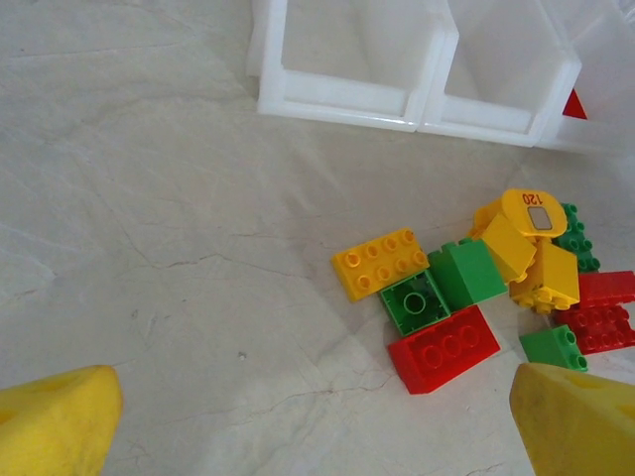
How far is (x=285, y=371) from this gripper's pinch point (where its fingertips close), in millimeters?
131

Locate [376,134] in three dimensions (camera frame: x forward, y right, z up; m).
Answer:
(0.313, 0.052, 0.084)

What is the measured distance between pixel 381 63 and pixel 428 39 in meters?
0.065

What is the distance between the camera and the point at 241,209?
247mm

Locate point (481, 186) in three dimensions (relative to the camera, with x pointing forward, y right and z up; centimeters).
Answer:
(33.0, 14.4, 4.5)

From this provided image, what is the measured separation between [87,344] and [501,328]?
0.860 feet

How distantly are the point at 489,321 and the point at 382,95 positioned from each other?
17.7 centimetres

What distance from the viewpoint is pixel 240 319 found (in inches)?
8.64

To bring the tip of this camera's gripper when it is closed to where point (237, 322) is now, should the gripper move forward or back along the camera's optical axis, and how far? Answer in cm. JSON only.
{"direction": "forward", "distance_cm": 12.6}

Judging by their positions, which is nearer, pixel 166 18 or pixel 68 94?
pixel 68 94

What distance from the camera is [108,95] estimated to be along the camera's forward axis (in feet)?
0.810

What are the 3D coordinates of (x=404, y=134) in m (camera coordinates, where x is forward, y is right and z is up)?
(0.323, 0.077, 0.087)

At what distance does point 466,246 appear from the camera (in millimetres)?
255

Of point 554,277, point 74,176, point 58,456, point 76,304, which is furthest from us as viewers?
point 554,277

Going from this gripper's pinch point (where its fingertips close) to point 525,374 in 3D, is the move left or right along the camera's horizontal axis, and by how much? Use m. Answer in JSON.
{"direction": "right", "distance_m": 0.048}

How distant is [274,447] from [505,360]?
0.170 metres

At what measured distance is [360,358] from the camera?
9.23 inches

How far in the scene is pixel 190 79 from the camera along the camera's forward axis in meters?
0.273

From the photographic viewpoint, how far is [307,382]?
218 mm

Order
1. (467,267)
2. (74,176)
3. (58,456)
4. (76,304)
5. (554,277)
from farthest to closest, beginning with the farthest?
(554,277) > (467,267) > (74,176) > (76,304) > (58,456)

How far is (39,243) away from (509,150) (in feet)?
1.229

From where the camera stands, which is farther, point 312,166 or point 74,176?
point 312,166

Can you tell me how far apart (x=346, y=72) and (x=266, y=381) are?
0.831ft

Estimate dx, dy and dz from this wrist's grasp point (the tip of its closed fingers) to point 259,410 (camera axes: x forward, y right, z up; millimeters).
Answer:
(111, -28, -55)

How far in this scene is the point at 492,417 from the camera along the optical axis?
24.8 centimetres

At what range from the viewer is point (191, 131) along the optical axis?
0.843ft

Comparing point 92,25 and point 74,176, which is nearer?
point 74,176
